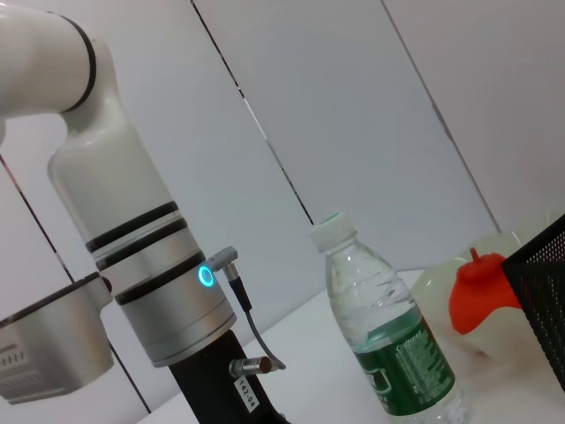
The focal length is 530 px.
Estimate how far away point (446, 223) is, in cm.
70.8
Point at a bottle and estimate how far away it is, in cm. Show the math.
Position in the image: (388, 345)
Edges: (349, 346), (418, 308)
Size in pixels = sqrt((418 - 349)^2 + (346 - 308)^2) = 79 px
Physical size: about 5.8 cm
Depth = focal length * physical size / size in pixels = 530 * 5.8 / 79 = 38.9 cm
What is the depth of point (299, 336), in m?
0.788
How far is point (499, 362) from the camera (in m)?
0.443
